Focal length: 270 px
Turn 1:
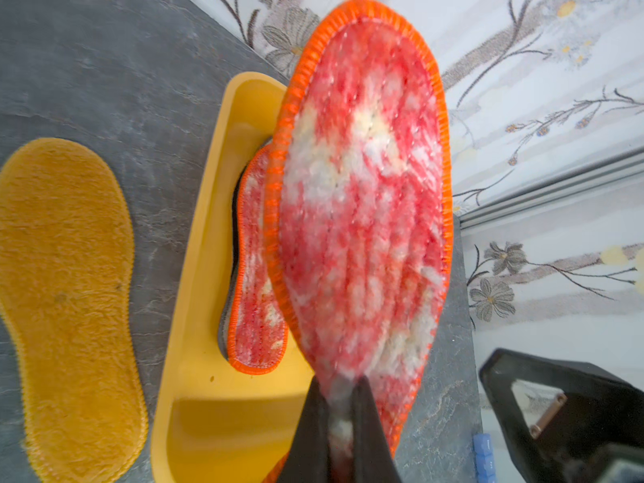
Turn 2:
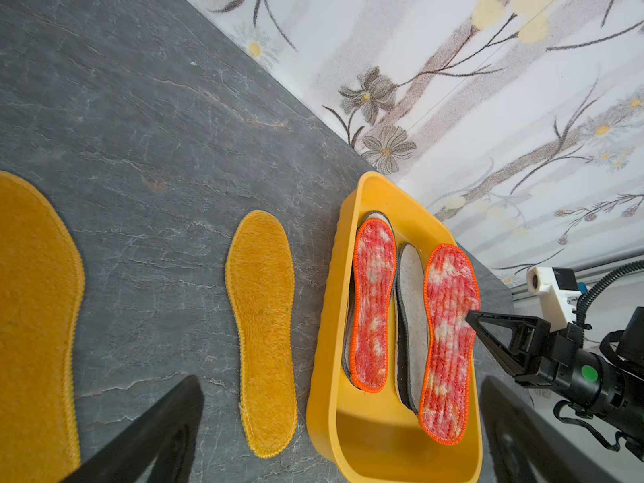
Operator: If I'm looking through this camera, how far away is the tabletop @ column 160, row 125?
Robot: 12.1 in
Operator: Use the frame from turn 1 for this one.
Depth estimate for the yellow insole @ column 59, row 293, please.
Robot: 8.1 in
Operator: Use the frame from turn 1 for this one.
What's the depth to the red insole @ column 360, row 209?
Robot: 3.3 in
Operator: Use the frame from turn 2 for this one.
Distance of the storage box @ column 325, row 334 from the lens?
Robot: 11.6 in
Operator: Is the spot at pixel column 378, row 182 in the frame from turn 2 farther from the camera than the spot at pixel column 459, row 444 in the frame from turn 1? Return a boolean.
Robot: false
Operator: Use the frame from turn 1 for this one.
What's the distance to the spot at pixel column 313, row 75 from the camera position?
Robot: 3.1 in
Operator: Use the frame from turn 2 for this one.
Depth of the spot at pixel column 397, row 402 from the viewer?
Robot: 14.1 in
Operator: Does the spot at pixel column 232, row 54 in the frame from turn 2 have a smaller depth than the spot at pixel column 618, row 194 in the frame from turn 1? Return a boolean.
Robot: true
